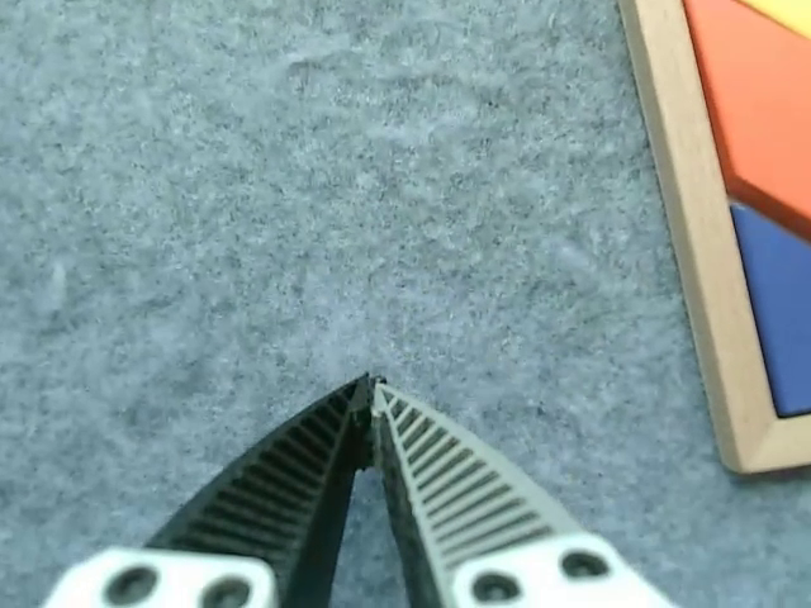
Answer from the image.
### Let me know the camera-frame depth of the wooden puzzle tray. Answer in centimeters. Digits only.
12.8

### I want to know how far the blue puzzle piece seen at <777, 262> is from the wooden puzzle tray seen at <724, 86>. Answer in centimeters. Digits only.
4.1

